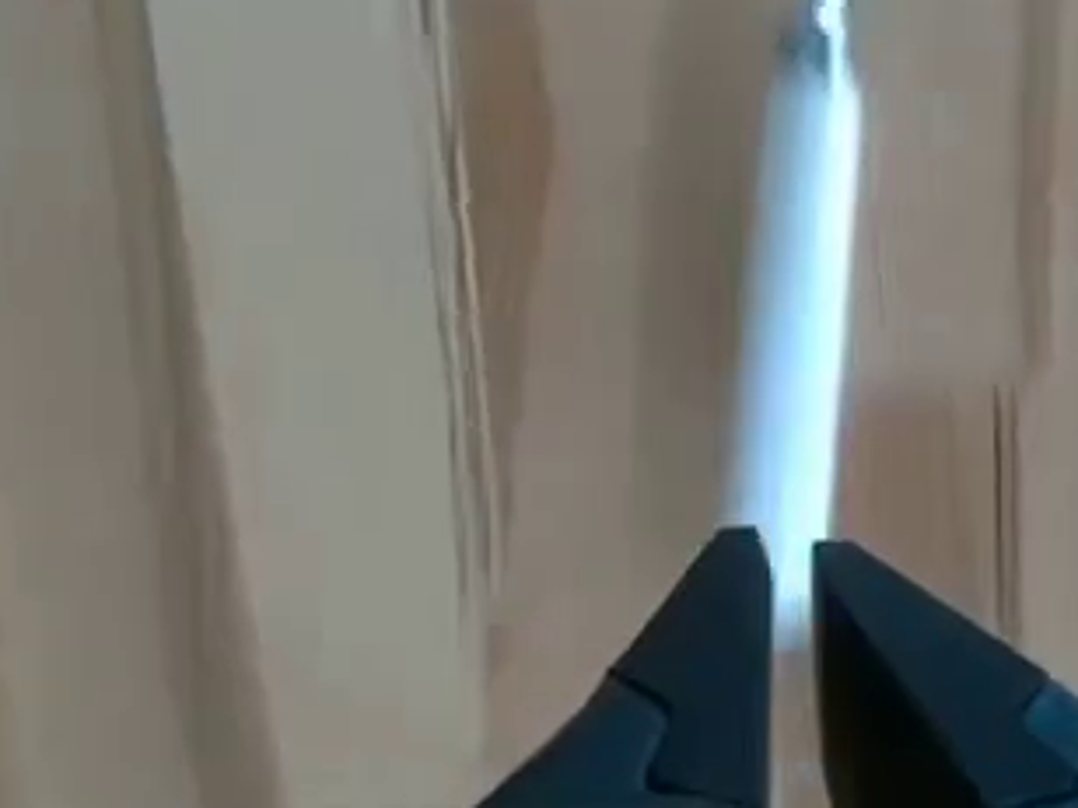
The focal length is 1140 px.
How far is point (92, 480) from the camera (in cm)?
18.0
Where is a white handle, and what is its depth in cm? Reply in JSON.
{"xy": [813, 127], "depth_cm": 16.6}
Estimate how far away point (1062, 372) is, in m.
0.176
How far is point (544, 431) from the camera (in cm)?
17.8
